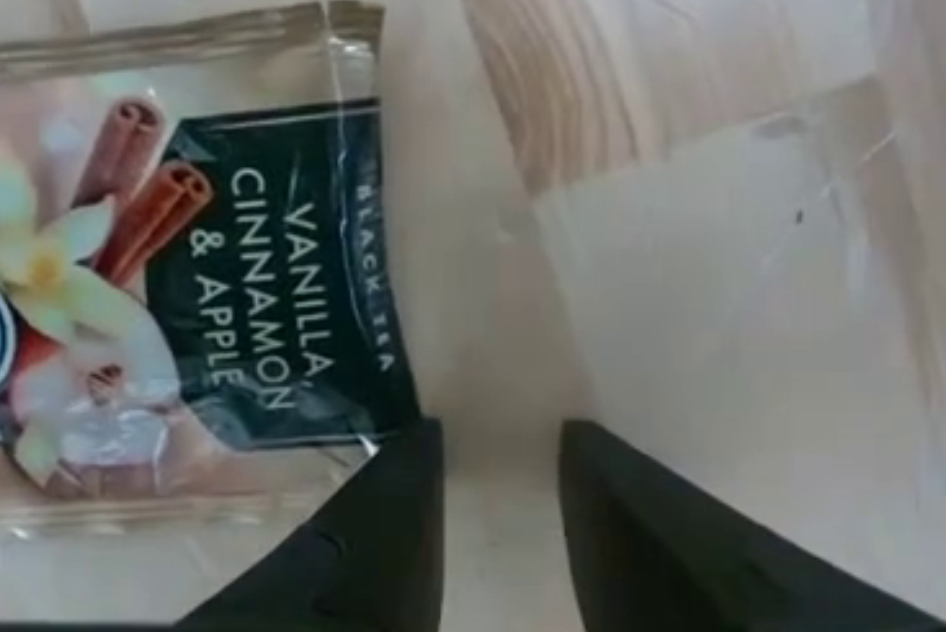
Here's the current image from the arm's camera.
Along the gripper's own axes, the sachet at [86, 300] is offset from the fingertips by 52 mm left, 20 mm up and 0 mm forward.
